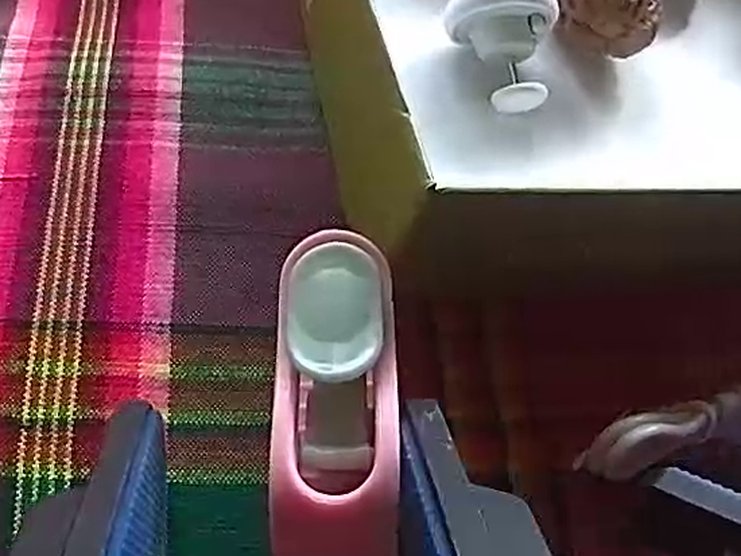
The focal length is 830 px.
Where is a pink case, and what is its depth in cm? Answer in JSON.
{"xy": [322, 529], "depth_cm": 10.7}
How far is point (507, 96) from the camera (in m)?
0.172
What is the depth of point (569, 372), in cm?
14.6
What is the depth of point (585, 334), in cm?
15.1
